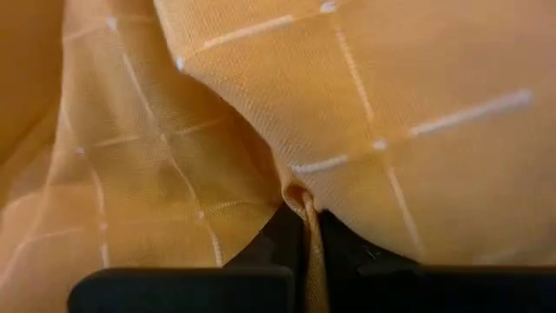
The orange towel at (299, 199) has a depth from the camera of 8.8 cm.
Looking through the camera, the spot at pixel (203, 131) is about 12.7 cm away.
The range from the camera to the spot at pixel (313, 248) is 8.0 cm.
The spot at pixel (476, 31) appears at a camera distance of 8.1 cm.
